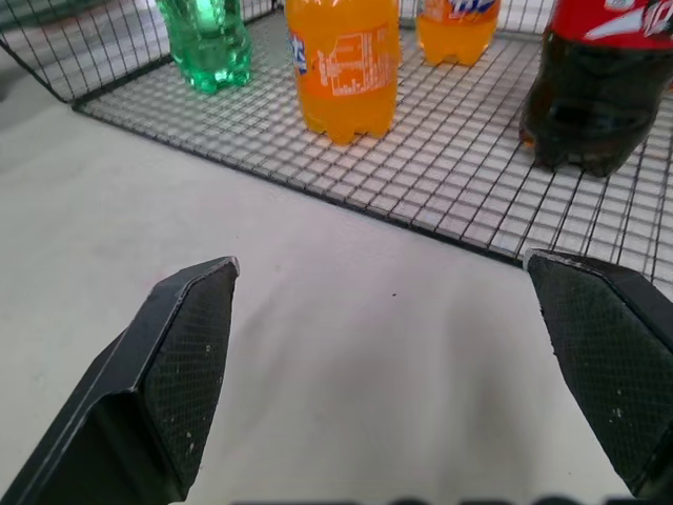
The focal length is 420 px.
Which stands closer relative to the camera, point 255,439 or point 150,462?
point 150,462

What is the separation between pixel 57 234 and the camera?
0.210 m

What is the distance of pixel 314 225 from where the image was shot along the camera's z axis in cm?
20.3

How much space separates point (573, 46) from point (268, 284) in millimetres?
168

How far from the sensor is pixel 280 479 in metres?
0.120

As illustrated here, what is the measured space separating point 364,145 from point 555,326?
18.5 centimetres

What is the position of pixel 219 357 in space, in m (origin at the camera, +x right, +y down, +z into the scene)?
(-0.024, 0.022, 0.087)

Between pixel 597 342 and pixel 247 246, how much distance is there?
15.0 cm

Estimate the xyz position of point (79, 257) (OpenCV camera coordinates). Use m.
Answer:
(-0.120, 0.003, 0.196)

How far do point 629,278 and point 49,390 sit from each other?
0.572 ft

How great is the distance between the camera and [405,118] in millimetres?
277

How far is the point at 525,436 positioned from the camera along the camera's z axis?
123mm

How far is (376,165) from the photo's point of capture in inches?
9.34

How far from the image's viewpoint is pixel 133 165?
0.256 meters

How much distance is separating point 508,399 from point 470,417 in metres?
0.014

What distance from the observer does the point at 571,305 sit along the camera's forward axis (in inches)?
3.29

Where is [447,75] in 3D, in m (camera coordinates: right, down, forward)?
(0.089, -0.136, 0.319)

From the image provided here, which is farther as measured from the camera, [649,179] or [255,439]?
[649,179]

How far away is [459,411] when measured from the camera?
130mm

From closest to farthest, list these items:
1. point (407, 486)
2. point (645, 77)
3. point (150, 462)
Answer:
1. point (150, 462)
2. point (407, 486)
3. point (645, 77)

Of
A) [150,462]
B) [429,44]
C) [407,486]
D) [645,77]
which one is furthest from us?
[429,44]

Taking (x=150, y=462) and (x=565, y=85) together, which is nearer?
(x=150, y=462)

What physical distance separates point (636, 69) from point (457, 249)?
0.352 ft
